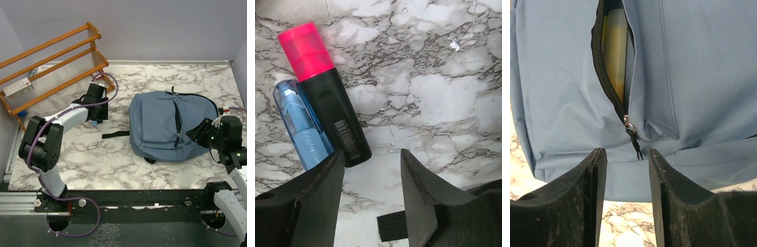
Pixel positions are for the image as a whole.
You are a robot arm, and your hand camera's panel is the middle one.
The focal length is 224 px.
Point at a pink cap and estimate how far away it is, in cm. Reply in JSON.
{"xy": [308, 50], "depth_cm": 14.3}
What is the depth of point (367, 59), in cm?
16.5
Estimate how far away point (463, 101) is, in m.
0.183
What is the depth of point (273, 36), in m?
0.154
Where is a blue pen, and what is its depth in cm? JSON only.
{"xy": [300, 123], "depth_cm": 15.8}
